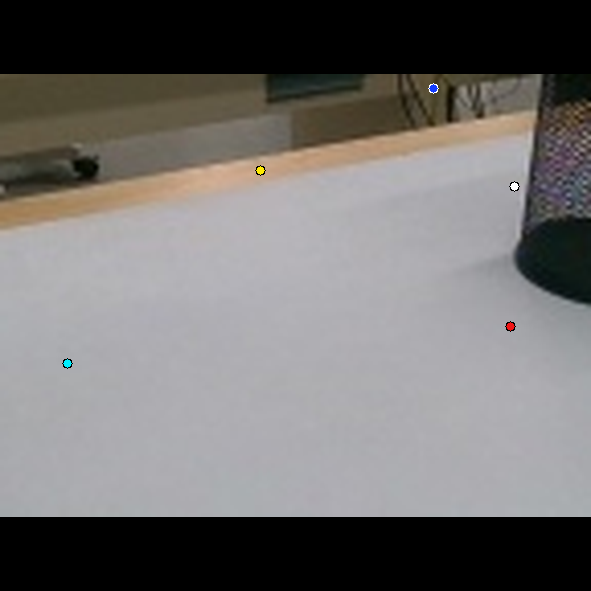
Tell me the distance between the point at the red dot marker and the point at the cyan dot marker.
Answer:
6.8 in
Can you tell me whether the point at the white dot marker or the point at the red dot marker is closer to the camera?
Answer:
the point at the red dot marker
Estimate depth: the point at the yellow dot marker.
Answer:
22.5 in
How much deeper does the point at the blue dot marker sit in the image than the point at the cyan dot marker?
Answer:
57.7 in
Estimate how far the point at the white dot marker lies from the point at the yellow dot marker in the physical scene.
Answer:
6.4 in
